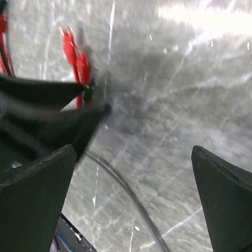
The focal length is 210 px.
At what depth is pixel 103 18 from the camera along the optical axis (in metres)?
0.217

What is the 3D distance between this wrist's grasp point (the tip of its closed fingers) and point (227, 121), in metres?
0.079

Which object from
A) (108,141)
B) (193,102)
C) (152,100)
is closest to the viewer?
(193,102)

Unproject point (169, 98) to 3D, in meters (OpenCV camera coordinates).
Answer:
(0.041, -0.025, 0.188)

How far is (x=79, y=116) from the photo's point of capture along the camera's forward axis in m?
0.200

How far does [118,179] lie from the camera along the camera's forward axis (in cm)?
27.4

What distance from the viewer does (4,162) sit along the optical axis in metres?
0.173

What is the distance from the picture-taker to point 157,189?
9.12 inches

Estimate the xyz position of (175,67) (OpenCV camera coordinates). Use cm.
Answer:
(4.3, -5.1, 17.7)

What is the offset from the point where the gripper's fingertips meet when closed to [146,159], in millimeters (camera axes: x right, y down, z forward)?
(18, 20, 81)

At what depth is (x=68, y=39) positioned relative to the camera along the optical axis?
0.238 m

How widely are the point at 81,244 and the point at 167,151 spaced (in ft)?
1.053

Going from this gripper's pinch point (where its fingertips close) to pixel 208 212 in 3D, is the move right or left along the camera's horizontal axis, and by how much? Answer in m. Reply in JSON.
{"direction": "right", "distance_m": 0.042}

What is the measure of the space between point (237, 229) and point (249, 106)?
98 millimetres

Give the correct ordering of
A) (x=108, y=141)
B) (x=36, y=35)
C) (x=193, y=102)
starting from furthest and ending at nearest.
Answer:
(x=36, y=35) → (x=108, y=141) → (x=193, y=102)

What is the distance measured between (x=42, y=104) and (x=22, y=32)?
179mm

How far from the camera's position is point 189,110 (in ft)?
0.586

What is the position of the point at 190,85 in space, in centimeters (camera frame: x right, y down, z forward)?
(5.5, -3.4, 17.2)

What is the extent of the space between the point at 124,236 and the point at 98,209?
0.187ft

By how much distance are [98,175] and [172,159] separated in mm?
137

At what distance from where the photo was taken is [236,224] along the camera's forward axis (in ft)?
0.258

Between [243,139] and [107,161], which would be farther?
[107,161]

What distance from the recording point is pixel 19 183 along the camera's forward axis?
86 mm

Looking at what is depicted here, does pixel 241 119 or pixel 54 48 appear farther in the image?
pixel 54 48

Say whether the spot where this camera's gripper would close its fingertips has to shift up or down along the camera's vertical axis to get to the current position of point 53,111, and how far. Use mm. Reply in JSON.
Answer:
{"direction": "up", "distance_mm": 30}

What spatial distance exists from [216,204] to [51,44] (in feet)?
0.941

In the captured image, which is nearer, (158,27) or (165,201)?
(158,27)
